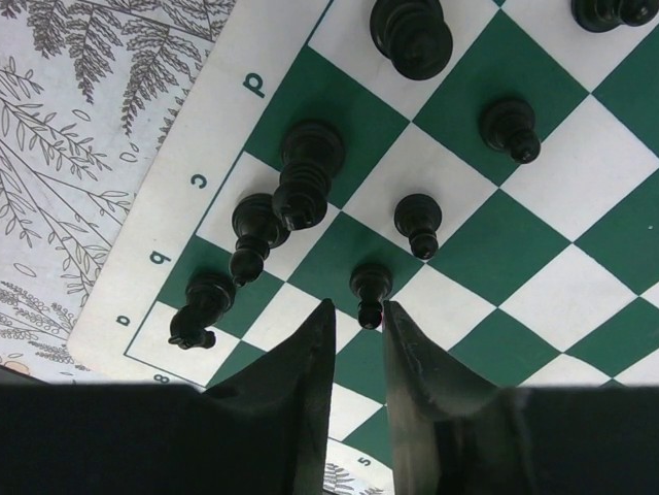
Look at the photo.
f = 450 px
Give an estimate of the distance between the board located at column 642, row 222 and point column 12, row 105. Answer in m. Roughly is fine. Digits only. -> 0.20
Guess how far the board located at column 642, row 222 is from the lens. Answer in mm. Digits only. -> 144
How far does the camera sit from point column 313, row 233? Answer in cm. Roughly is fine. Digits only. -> 16
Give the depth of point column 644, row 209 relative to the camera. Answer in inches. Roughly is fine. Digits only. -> 6
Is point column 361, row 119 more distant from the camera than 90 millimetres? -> yep
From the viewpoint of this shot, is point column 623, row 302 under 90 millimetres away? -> nope
